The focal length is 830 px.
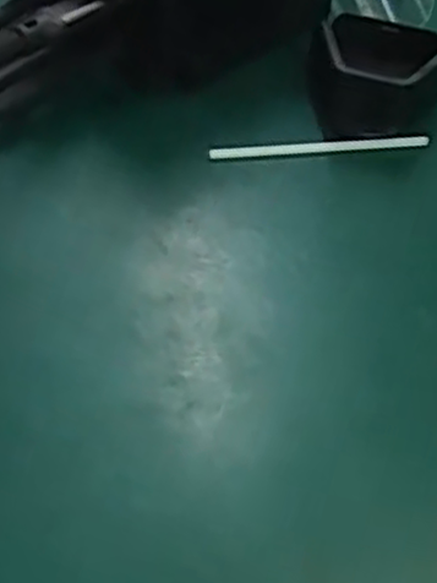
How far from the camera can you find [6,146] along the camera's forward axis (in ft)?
0.74

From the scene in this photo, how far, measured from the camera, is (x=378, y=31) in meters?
0.25

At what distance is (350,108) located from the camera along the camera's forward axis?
0.24 metres

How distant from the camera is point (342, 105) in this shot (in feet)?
0.80
